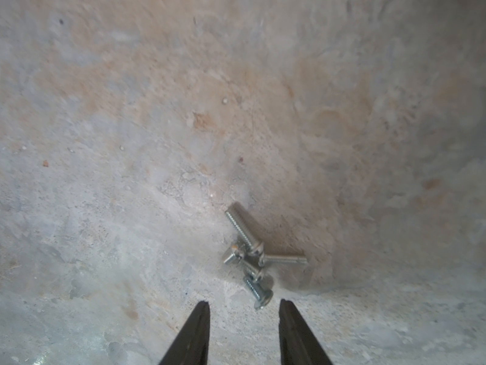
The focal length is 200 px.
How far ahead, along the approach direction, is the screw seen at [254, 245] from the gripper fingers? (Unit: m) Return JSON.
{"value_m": 0.015}

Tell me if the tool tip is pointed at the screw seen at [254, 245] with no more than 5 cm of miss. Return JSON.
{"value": true}

